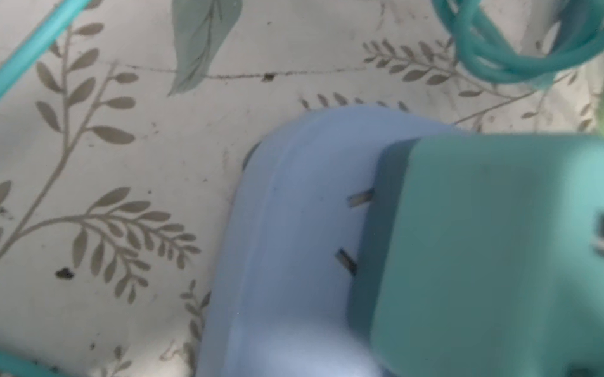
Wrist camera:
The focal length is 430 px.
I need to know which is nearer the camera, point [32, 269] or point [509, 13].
Point [32, 269].
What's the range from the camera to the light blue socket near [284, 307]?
~9.1 centimetres.
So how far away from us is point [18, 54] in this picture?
~8.7 centimetres.
